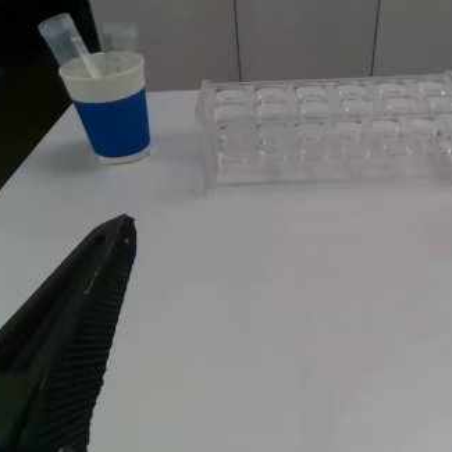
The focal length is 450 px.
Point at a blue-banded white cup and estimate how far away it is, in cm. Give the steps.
Pixel: (107, 96)
Endpoints: (100, 53), (109, 161)
Span in the image = sqrt((109 - 100)^2 + (161 - 53)^2) = 108 px
True span: about 10.4 cm
Depth = focal length * true span / span in the image = 450 * 10.4 / 108 = 43.3 cm
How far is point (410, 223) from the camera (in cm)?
36.6
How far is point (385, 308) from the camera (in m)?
0.300
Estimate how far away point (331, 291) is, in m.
0.314
